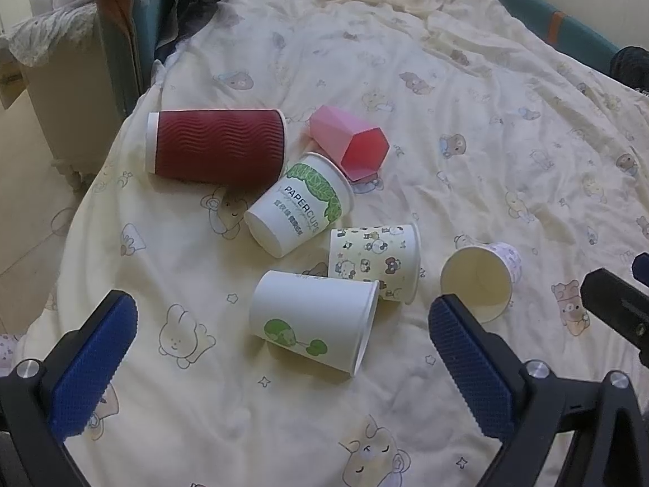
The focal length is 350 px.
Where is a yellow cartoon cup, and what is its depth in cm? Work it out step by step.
Location: (375, 254)
Endpoints: (328, 261), (419, 264)
Span in pixels = √((419 - 328)² + (264 - 261)²) = 91 px
Real span ≈ 7.0 cm
Distance = focal length · real span / span in pixels = 350 · 7.0 / 91 = 26.9 cm
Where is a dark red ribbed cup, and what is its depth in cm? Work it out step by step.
Location: (216, 145)
Endpoints: (155, 147), (284, 150)
Span in pixels = √((284 - 155)² + (150 - 147)²) = 129 px
Real span ≈ 11.8 cm
Distance = focal length · real span / span in pixels = 350 · 11.8 / 129 = 32.0 cm
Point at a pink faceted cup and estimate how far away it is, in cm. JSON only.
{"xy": [353, 143], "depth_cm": 36.4}
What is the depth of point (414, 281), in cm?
24.4
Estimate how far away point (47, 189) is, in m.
1.01
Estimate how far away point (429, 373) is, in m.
0.23
